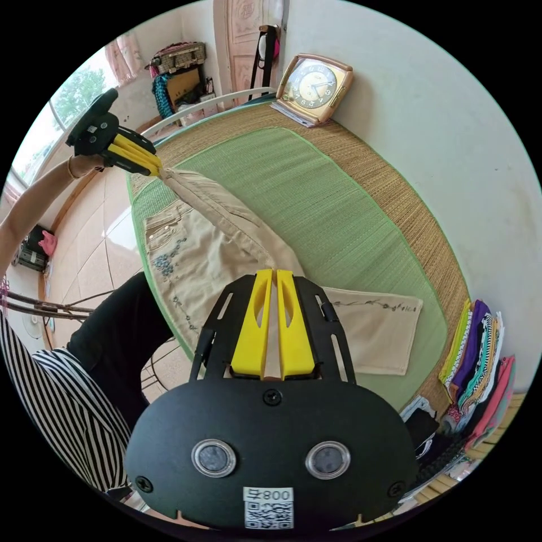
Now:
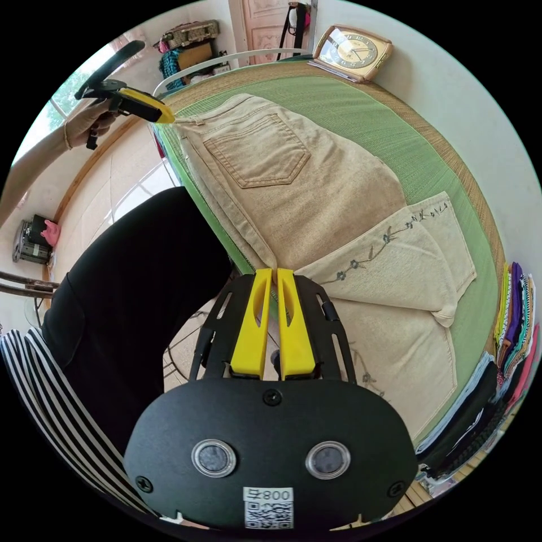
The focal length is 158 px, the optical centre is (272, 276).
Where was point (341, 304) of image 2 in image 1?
hidden
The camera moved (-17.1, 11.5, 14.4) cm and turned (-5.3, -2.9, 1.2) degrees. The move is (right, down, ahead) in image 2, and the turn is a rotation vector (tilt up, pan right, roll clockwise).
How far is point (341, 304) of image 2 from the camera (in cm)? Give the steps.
Match in image 1: hidden, so can't triangulate
Estimated depth ≈ 18.5 cm
